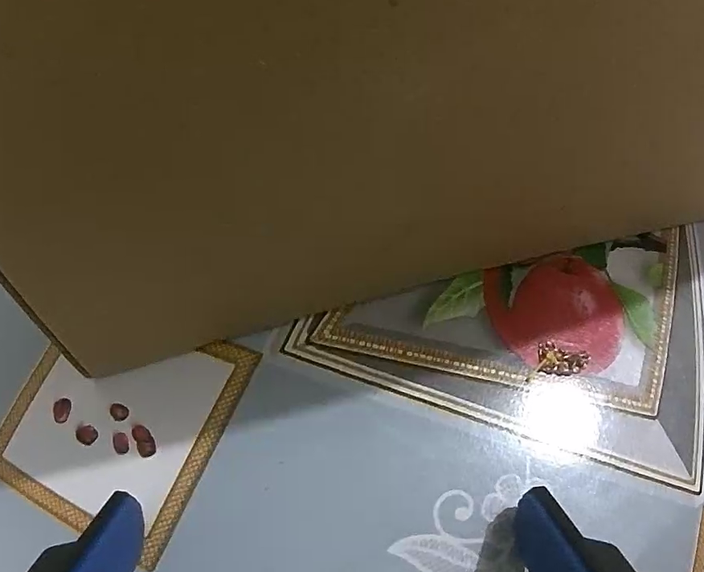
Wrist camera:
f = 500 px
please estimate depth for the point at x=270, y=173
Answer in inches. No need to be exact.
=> 4
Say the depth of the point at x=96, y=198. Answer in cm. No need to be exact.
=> 8
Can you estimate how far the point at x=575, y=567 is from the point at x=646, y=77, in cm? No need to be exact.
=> 11
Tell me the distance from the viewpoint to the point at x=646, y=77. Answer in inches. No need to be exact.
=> 4
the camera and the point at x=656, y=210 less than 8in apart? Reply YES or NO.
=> YES
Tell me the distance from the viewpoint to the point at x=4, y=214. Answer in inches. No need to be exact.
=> 3
